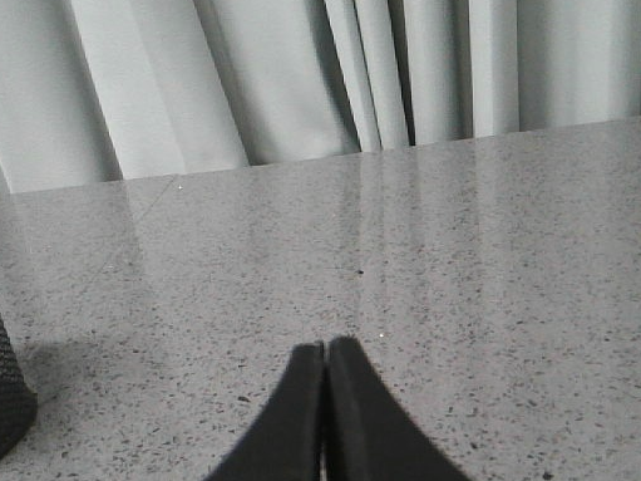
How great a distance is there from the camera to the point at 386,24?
562 millimetres

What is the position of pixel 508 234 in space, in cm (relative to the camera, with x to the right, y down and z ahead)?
(11.8, -0.4, 38.4)

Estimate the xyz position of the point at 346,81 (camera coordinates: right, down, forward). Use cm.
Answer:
(2.5, -15.2, 57.9)

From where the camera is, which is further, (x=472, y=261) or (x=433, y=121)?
(x=433, y=121)

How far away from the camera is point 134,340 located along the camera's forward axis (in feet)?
1.092

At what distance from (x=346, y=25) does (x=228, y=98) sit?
0.444 feet

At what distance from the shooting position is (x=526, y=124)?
1.978 ft

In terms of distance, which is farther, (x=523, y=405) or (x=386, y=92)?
(x=386, y=92)

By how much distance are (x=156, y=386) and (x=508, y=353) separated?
0.163 m

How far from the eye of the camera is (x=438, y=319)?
0.309 metres

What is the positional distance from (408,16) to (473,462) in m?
0.448

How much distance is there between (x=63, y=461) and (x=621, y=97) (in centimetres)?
53.9

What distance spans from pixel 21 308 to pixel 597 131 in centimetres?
47.9

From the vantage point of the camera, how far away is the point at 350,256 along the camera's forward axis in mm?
387

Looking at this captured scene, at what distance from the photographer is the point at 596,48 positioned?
55.5 cm

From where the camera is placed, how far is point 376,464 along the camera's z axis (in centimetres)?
7.4

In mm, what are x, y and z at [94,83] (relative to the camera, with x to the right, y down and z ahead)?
(-215, -150, 587)

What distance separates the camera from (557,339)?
280mm

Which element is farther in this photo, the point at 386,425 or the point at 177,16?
the point at 177,16

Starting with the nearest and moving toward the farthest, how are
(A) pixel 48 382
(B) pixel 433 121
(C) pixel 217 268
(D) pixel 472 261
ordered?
1. (A) pixel 48 382
2. (D) pixel 472 261
3. (C) pixel 217 268
4. (B) pixel 433 121

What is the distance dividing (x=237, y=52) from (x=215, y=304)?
0.328 meters

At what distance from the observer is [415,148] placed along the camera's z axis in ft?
1.883

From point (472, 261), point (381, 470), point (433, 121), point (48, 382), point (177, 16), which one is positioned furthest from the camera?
point (433, 121)
